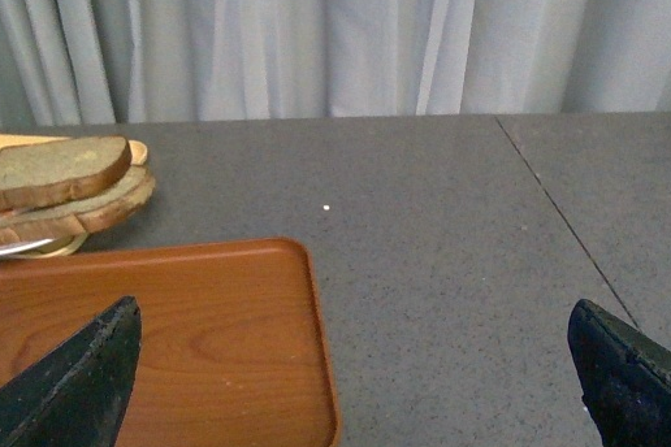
For alignment with the brown wood-grain tray at x=232, y=406, how should the TCP move across and up or down in its own frame, in centimeters? No need to be exact.
Left: 6 cm / down: 23 cm
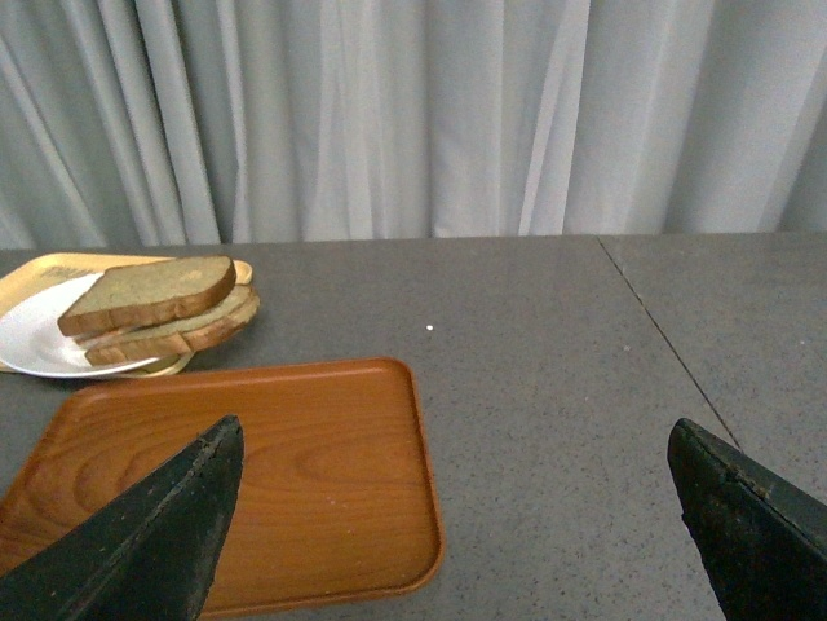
For alignment with the brown wood-grain tray at x=337, y=523, how should the TCP move across and up or down in its own frame, in centimeters? No need to be exact.
Left: 6 cm / down: 23 cm
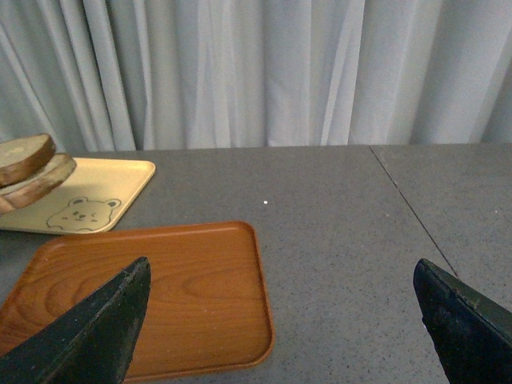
For alignment with the brown wood-grain tray at x=209, y=324, how should the TCP move across and up or down in its own frame, in centimeters? No need to be exact.
Left: 6 cm / down: 23 cm
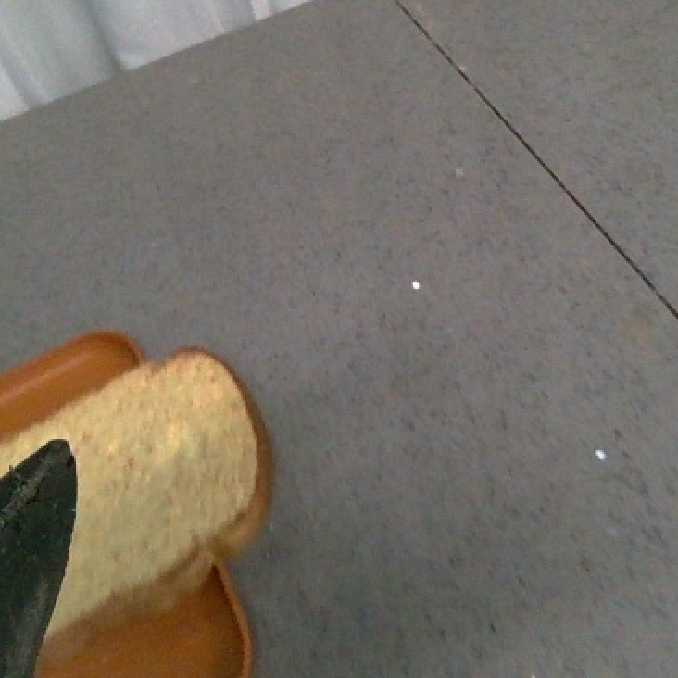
For alignment with the brown wood-grain tray at x=165, y=671, how should the TCP move across and up or down in its own frame, in centimeters? No need to be exact.
Left: 7 cm / down: 21 cm
